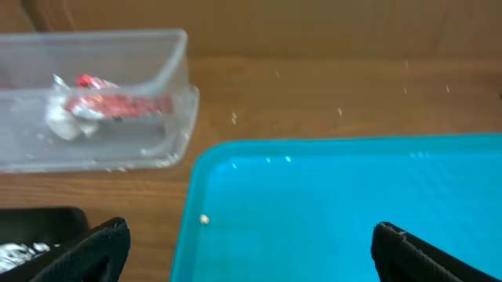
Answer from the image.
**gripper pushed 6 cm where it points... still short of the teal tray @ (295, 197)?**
yes

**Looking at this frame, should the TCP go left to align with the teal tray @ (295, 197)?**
no

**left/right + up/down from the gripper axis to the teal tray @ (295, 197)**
right by 4.5 cm, down by 9.5 cm

